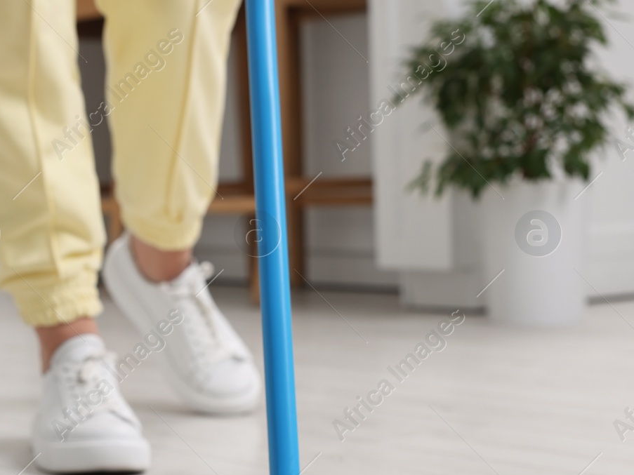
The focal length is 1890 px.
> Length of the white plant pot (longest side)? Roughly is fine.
0.2 metres.
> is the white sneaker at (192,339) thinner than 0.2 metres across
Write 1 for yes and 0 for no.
1
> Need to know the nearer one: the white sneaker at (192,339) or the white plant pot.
The white sneaker.
